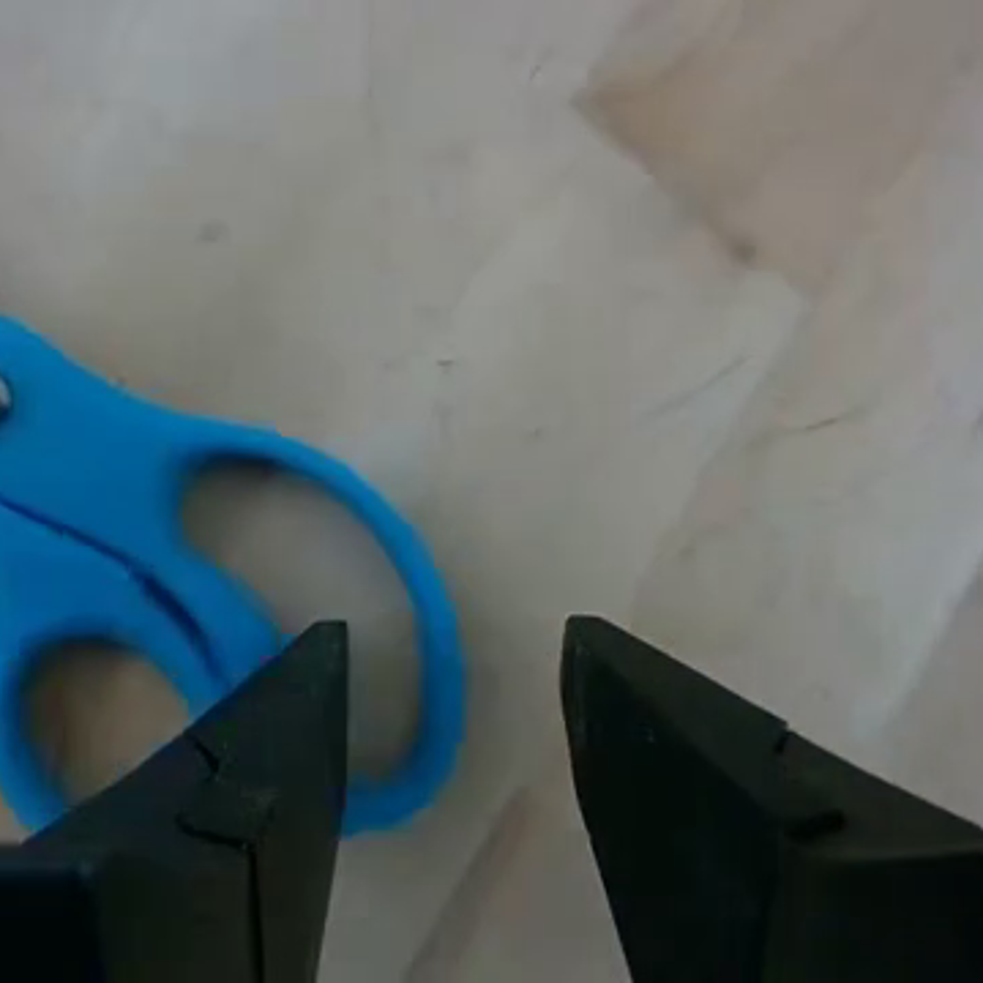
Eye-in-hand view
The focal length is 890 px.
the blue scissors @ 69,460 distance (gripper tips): 0.05 metres
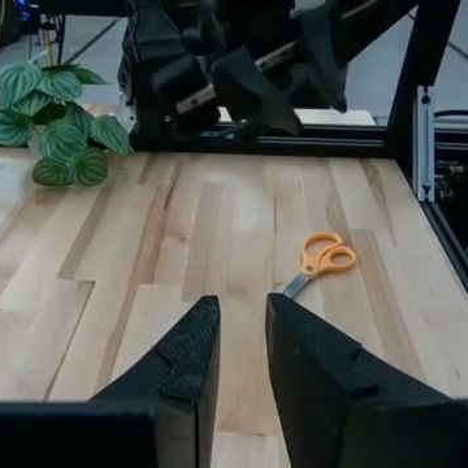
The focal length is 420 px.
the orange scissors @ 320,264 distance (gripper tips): 0.34 metres
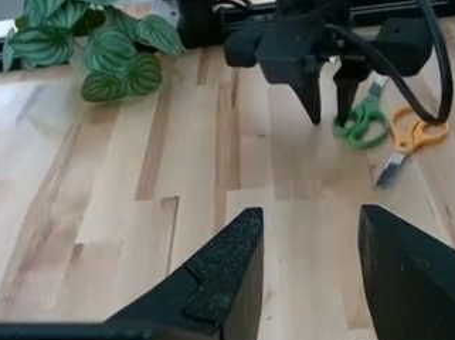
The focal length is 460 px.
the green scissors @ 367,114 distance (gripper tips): 0.37 metres
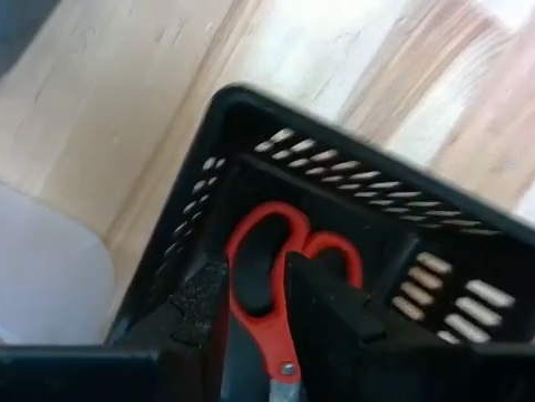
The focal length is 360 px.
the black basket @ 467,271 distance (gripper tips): 0.08 metres
